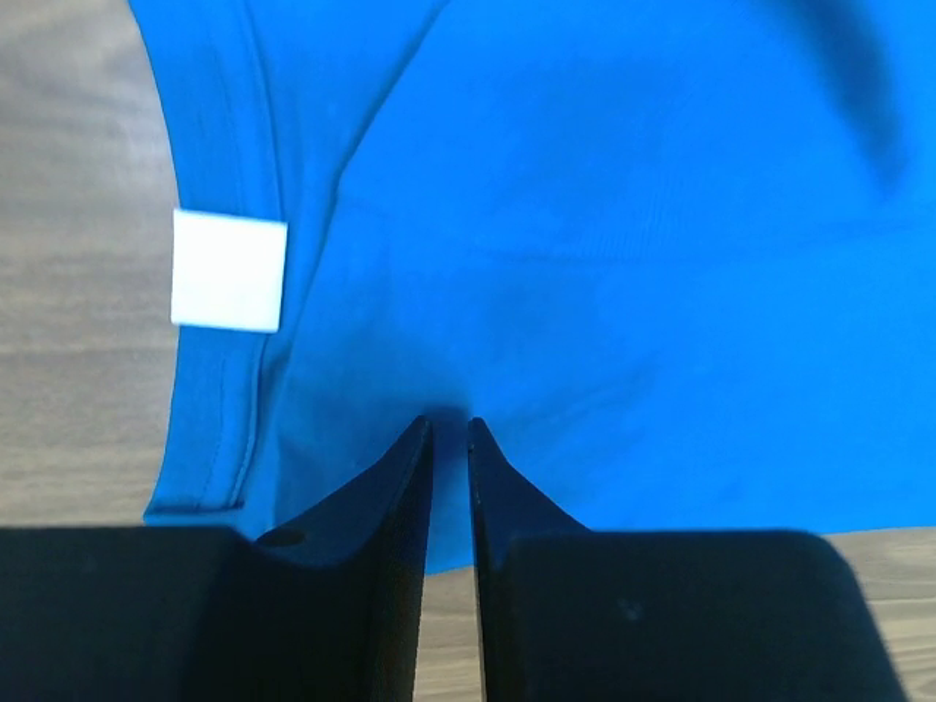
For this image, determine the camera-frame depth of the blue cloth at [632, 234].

14.3 centimeters.

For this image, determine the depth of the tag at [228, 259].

13.2 centimeters.

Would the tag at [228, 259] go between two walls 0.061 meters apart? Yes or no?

Yes.

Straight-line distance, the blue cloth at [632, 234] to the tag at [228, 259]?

9.7 centimeters.

